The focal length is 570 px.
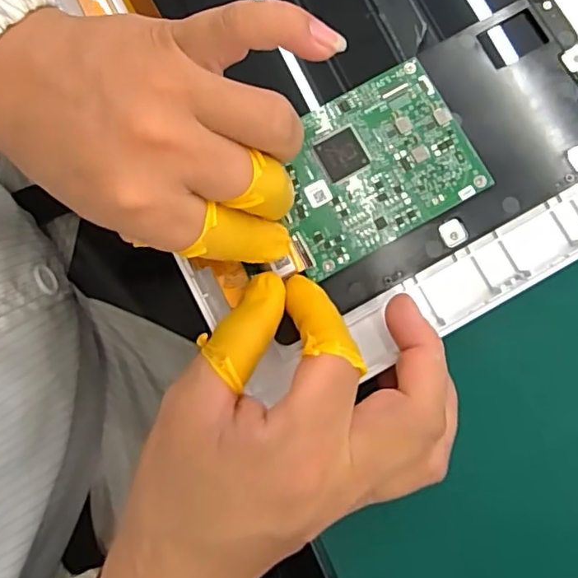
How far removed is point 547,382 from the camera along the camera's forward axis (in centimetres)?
28.1

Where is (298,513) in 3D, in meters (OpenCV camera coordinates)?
(0.003, 0.071, 0.214)

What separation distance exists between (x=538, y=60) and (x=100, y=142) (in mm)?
204

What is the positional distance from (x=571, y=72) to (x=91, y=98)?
21.8 centimetres

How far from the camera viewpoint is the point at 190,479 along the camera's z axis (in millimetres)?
220

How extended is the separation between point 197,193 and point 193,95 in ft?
0.110

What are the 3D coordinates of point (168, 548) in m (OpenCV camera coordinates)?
(-0.042, 0.085, 0.224)

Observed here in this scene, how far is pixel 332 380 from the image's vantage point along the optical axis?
0.216 metres

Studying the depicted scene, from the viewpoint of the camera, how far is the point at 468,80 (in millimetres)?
252

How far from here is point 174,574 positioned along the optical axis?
0.226 metres

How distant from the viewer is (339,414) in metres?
0.216

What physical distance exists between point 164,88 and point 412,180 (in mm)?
123

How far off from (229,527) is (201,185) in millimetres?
116

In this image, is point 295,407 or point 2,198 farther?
point 2,198

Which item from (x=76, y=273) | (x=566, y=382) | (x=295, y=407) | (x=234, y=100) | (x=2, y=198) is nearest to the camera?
(x=234, y=100)

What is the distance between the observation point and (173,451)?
0.225 m

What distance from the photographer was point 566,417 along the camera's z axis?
27.9 centimetres

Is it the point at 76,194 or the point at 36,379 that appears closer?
the point at 76,194

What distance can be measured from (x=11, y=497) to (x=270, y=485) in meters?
0.141

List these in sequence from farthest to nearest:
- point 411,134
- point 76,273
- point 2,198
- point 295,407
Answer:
1. point 76,273
2. point 2,198
3. point 411,134
4. point 295,407

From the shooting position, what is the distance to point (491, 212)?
25.6 centimetres

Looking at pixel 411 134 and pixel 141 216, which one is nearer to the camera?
pixel 141 216

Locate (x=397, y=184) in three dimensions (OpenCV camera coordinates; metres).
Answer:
(0.049, -0.050, 0.251)
